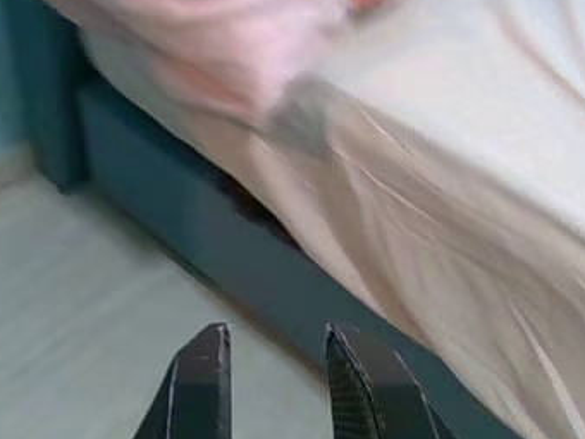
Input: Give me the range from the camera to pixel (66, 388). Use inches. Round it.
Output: 35 inches.
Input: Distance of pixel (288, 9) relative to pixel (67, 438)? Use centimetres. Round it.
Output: 58 centimetres.
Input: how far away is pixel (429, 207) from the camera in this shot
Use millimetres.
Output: 649 millimetres.
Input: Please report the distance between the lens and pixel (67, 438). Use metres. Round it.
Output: 0.84 metres.
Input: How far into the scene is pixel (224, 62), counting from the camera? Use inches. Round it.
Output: 25 inches.
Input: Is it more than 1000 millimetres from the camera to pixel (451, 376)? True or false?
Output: False.
